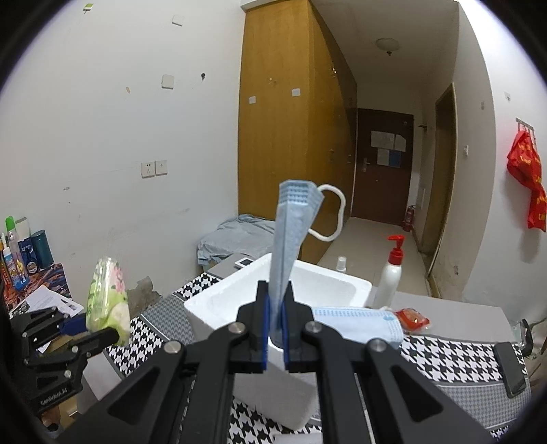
> Which object lies further away from the lens, the spot at (363, 252) or the spot at (411, 226)?
The spot at (411, 226).
> What depth would a depth sensor at the camera report for the spot at (127, 199) in feet? Round it.
3 feet.
> Guess how far the spot at (378, 88) is from the lens. (Unit: feet) Round it.
8 feet.
> How far is the spot at (411, 226) to the spot at (127, 199) in feet? Round it.
12 feet.
> Of the spot at (304, 177) and the spot at (393, 120), which has the smaller depth?
The spot at (304, 177).
> Range to the spot at (379, 217) in feet? Round it.
11 feet.
> Tell me how far it is between the spot at (378, 88) and the spot at (379, 217). (Unit: feet) Round it.
7 feet.
